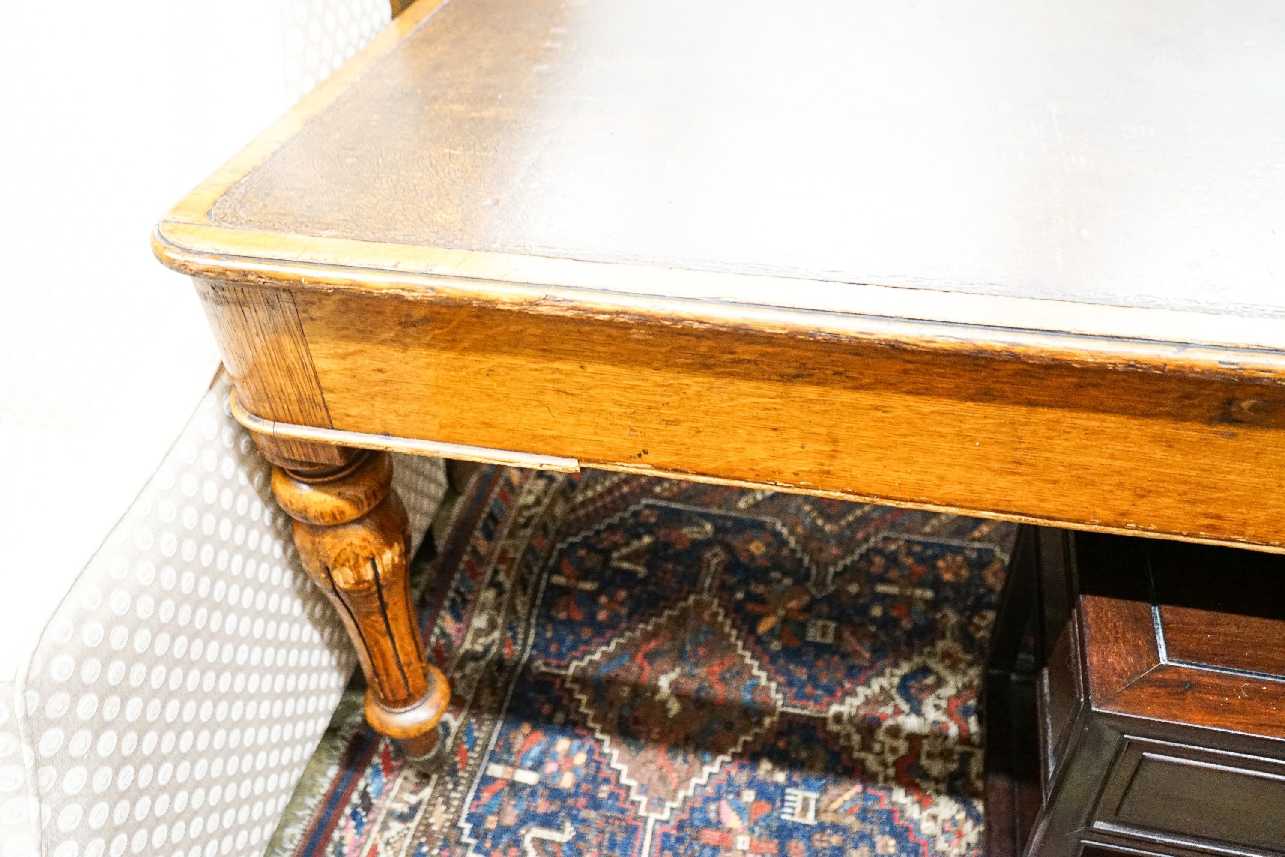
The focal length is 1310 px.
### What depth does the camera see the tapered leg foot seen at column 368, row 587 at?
1.734 m.

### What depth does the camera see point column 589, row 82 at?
1.645 m.

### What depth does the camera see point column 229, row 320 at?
1.437 m.

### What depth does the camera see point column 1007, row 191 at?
1.431 m.

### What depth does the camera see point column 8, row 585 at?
1.466 m.

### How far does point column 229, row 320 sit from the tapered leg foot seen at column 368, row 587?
0.452 m.

